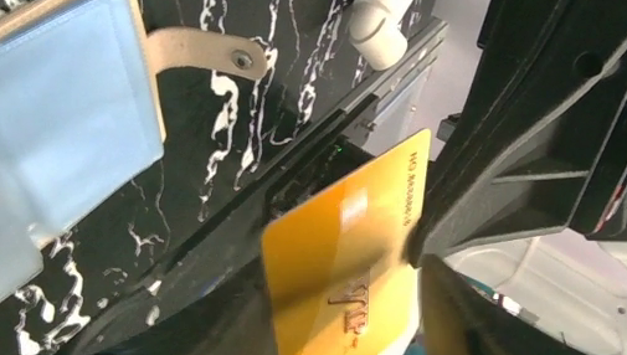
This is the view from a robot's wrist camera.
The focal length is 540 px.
<question>the depth at the surface at (417, 128)? Give it in cm. Roughly is fine.</question>
<answer>Maybe 82 cm.</answer>
<question>Which one is closer to the lens, the surface at (381, 37) or the surface at (502, 53), in this image?</question>
<answer>The surface at (502, 53) is closest.</answer>
<question>Tell me which of the surface at (282, 190) and the surface at (102, 78) sits nearer to the lens.</question>
<answer>The surface at (102, 78), it seems.</answer>
<question>Depth reading at the surface at (217, 149)? Give it in cm. Roughly is fine.</question>
<answer>Its depth is about 35 cm.</answer>
<question>What is the depth value of the surface at (509, 267)? Give it in cm. Roughly is fine.</question>
<answer>45 cm, roughly.</answer>
<question>How far is the surface at (417, 128) away from the surface at (502, 53)? Give it in cm. Roughly is fine.</question>
<answer>65 cm or so.</answer>
